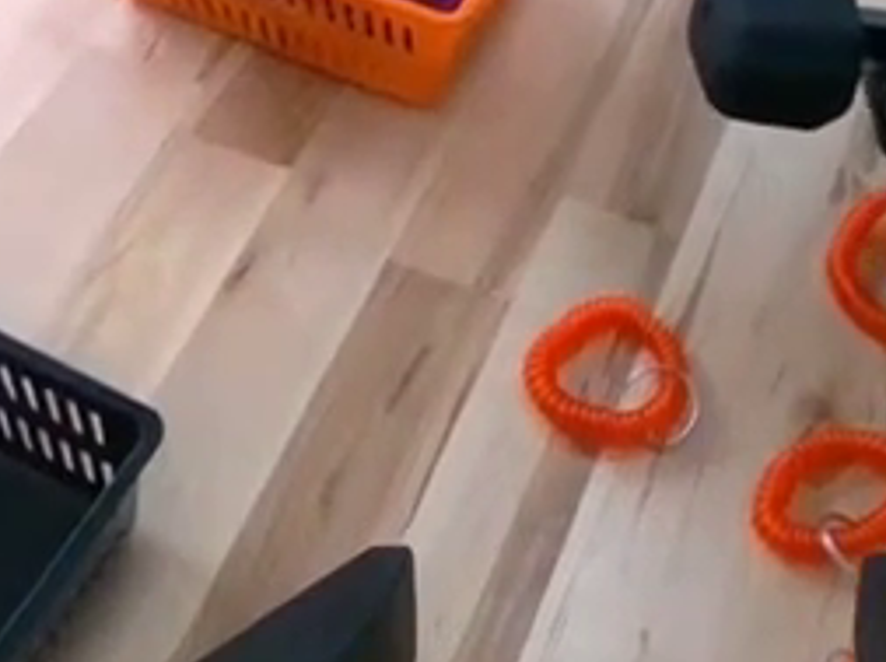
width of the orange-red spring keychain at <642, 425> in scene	5cm.
